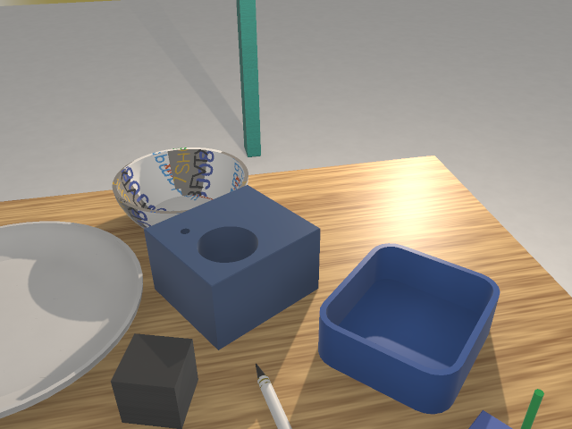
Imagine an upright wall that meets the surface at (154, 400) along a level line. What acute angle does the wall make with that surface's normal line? around 90 degrees
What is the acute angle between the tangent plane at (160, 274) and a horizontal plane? around 90 degrees
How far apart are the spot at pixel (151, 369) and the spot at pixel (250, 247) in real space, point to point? around 4.5 inches
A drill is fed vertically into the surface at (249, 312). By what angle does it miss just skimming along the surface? around 0 degrees
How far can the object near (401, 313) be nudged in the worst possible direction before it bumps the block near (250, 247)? around 1.1 inches
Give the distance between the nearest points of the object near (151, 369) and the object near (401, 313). around 3.0 inches
